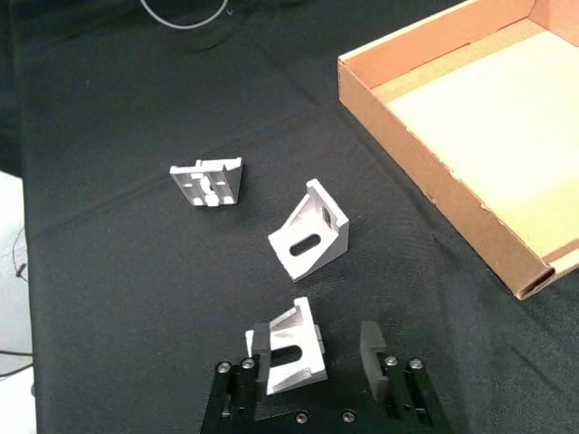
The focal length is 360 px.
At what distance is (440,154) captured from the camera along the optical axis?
0.257 m

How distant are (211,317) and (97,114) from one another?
0.234 meters

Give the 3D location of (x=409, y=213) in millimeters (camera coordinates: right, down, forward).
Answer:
(80, -3, 237)

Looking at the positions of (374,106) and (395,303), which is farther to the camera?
(374,106)

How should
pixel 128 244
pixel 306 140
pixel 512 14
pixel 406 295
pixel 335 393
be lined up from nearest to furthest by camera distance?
pixel 335 393
pixel 406 295
pixel 128 244
pixel 306 140
pixel 512 14

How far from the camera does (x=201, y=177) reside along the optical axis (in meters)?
0.228

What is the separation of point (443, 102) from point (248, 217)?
179 millimetres

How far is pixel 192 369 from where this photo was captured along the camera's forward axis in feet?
0.671

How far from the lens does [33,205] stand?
0.284 m

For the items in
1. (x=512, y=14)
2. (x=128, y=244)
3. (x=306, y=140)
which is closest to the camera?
(x=128, y=244)

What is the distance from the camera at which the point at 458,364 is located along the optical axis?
0.618 feet

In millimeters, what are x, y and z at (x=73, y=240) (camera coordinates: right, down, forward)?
(-159, 17, 261)

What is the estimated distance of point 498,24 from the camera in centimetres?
31.2

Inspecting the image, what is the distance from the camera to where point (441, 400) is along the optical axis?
18.2 cm

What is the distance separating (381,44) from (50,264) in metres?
0.293

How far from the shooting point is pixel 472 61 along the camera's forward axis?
301mm

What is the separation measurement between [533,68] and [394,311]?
0.790ft

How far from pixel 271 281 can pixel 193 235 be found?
67 mm

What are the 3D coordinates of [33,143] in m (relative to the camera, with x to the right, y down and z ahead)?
(-0.232, -0.068, 0.322)

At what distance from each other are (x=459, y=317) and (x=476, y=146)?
0.422ft

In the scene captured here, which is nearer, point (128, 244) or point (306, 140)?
point (128, 244)

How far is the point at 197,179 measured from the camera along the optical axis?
0.230 metres

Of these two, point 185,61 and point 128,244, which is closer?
point 128,244
